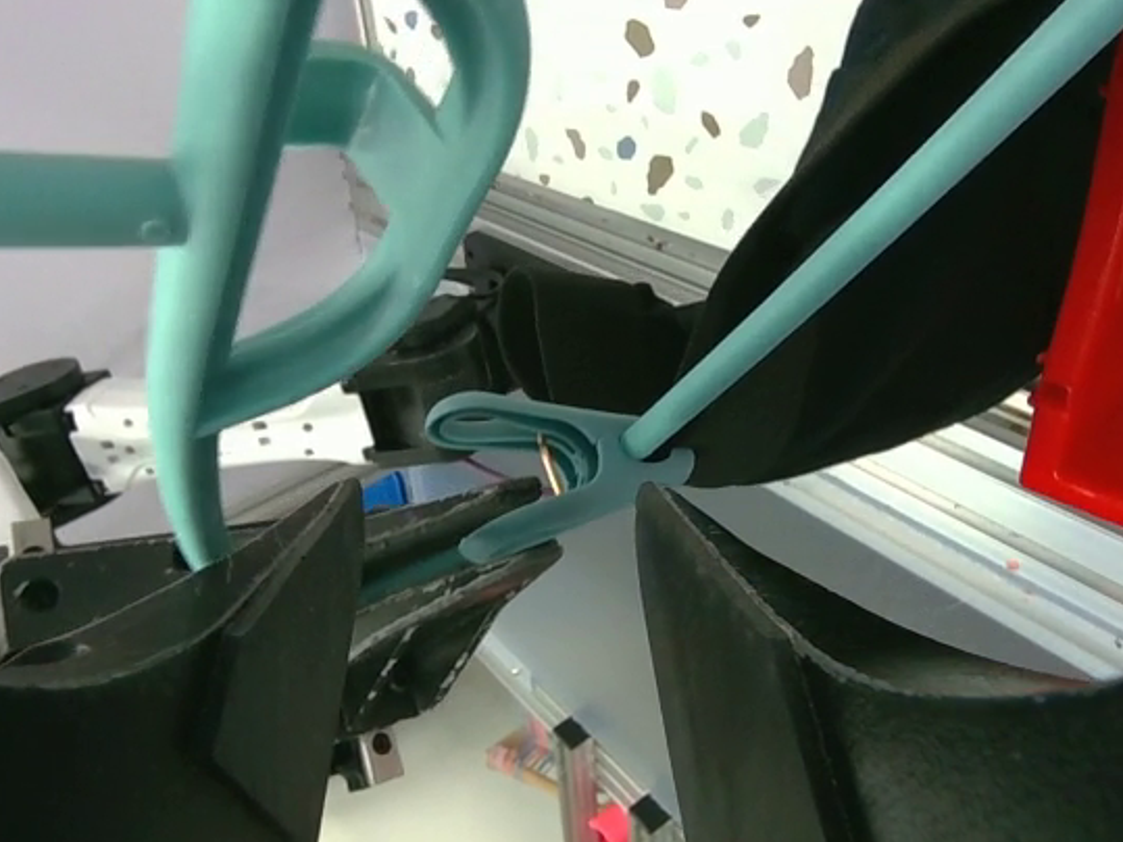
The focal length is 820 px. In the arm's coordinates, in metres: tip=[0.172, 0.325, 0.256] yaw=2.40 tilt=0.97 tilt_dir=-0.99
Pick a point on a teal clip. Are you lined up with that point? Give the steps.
Teal clip: pixel (603, 451)
Where the gripper would land if lowered straight down: (618, 438)
Offset right in the image ≈ -0.002 m
Offset up in the image ≈ -0.004 m
Image right, in the arm's axes = (cos(yaw), sin(yaw)) = (cos(2.40), sin(2.40)) = (-0.737, 0.675)
Image up, in the arm's axes = (-sin(yaw), cos(yaw)) = (-0.675, -0.737)
Move = offset right · image right + offset up · image up = -0.002 · (-0.737, 0.675) + (-0.004) · (-0.675, -0.737) = (0.004, 0.002) m
Target = tip + move = (0.172, 0.325) + (0.004, 0.002) = (0.176, 0.327) m
Distance to move = √(0.004² + 0.002²) = 0.004 m
Lined up (within 0.02 m)? 0.004 < 0.02, so yes
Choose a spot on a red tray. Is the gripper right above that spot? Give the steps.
Red tray: pixel (1094, 424)
Where the gripper would land if lowered straight down: (618, 438)
Offset right in the image ≈ 0.040 m
Offset up in the image ≈ -0.044 m
Image right, in the arm's axes = (cos(yaw), sin(yaw)) = (cos(2.40), sin(2.40)) = (-0.737, 0.675)
Image up, in the arm's axes = (-sin(yaw), cos(yaw)) = (-0.675, -0.737)
Move = offset right · image right + offset up · image up = 0.040 · (-0.737, 0.675) + (-0.044) · (-0.675, -0.737) = (0.000, 0.059) m
Target = tip + move = (0.172, 0.325) + (0.000, 0.059) = (0.172, 0.384) m
Distance to move = √(0.000² + 0.059²) = 0.059 m
Lined up (within 0.02 m)? 0.059 ≥ 0.02, so no
